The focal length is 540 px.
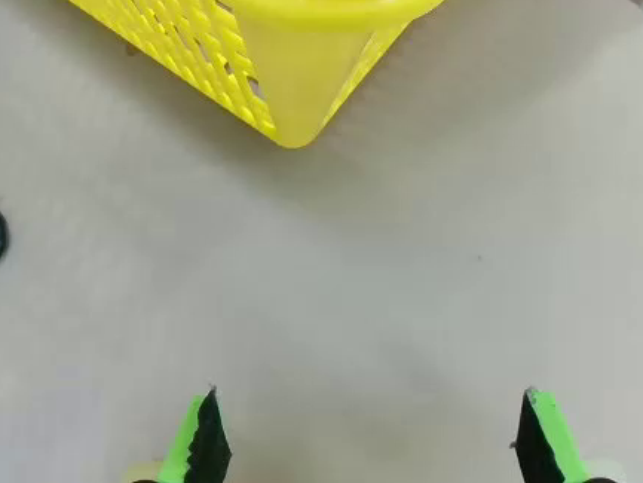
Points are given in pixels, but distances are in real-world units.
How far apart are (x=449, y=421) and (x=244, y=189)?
15.0 cm

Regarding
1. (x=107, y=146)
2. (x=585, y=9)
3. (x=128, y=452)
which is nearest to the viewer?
(x=128, y=452)

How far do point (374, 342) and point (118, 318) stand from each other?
0.407 ft

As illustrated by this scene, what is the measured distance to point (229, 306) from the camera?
25.0 cm

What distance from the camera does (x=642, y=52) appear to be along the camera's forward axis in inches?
11.39

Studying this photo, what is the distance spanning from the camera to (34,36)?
27.0cm

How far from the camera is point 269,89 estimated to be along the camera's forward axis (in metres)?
0.17

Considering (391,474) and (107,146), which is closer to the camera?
(391,474)

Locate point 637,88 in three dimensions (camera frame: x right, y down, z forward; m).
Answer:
(0.195, -0.096, 0.284)

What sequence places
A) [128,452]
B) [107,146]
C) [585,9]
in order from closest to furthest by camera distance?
[128,452] < [107,146] < [585,9]

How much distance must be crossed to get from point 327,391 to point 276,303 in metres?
0.05

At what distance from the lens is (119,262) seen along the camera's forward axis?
25.1cm

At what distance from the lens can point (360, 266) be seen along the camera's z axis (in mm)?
256

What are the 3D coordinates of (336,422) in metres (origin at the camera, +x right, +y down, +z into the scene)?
(0.006, 0.085, 0.243)

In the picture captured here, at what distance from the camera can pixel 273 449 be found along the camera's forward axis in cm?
23.9

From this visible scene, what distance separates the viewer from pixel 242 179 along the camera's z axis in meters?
0.26

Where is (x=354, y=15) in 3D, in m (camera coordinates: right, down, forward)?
(0.005, -0.036, 0.080)

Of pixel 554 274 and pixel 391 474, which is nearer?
pixel 391 474

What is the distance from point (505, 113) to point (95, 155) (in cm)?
21.9

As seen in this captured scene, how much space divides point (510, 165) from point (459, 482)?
0.541 feet

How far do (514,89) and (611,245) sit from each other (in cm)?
10.2

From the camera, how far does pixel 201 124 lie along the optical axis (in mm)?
265

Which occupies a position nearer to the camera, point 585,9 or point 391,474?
point 391,474
